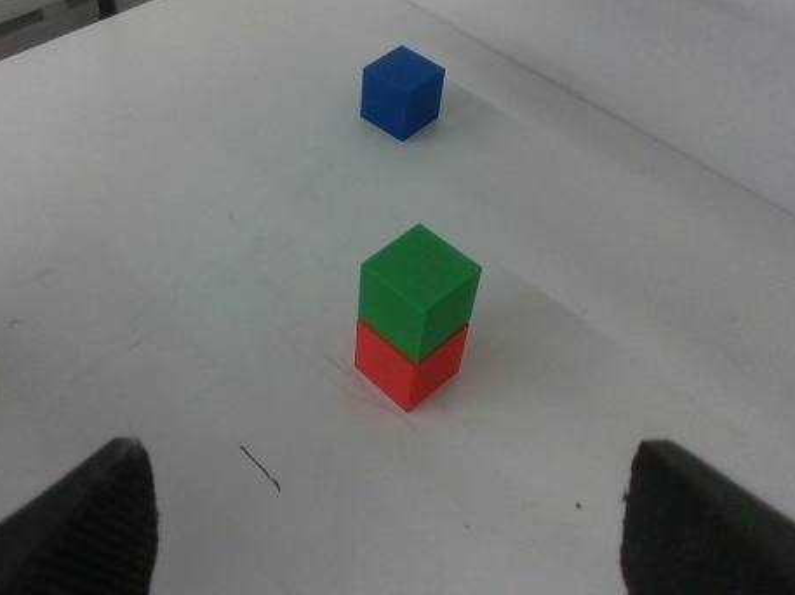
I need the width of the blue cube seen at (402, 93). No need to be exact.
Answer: 8 cm
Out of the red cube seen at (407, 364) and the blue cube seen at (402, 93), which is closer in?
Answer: The red cube
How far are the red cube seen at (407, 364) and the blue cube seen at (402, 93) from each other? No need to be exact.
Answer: 27 cm
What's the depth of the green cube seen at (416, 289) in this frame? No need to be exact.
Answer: 44 cm
